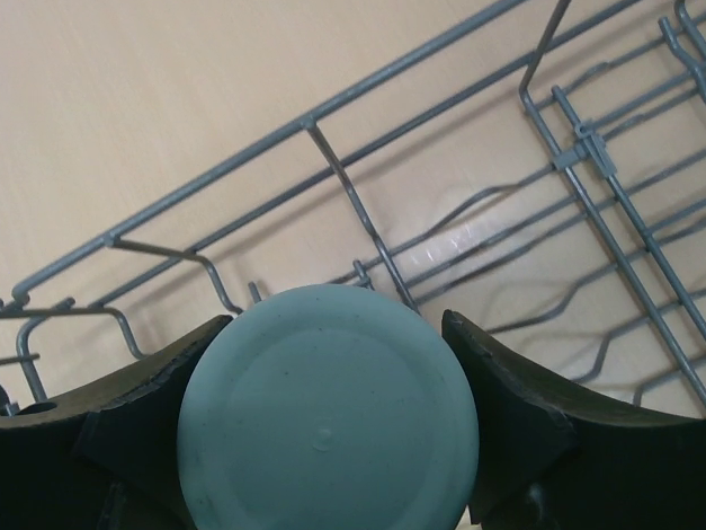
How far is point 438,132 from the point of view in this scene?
0.771 ft

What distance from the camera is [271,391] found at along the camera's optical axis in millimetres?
92

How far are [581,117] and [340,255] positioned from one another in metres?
0.14

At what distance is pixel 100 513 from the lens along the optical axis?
7.5 centimetres

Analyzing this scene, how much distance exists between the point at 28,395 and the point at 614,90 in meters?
0.36

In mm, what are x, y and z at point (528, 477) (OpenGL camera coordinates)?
(29, -35, -72)

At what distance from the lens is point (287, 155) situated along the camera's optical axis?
247 millimetres

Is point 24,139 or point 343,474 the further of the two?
point 24,139

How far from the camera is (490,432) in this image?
94 mm

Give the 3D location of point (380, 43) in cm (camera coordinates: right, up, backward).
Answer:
(1.5, 12.2, -24.4)

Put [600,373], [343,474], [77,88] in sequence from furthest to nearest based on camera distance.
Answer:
[77,88]
[600,373]
[343,474]

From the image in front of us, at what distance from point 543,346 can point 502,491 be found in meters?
0.15

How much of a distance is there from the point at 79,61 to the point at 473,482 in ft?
1.02

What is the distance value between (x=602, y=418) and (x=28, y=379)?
0.23 m

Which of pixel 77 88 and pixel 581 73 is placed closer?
pixel 581 73

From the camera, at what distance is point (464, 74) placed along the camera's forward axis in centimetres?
23.4

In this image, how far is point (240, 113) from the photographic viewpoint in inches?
9.95

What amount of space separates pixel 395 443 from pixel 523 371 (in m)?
0.03

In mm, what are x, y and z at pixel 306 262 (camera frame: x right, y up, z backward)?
(-25, 2, -240)

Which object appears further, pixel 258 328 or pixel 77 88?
pixel 77 88

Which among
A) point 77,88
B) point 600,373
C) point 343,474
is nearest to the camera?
point 343,474

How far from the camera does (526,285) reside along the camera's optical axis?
0.22 meters

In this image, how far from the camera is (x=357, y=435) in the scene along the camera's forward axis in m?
0.09
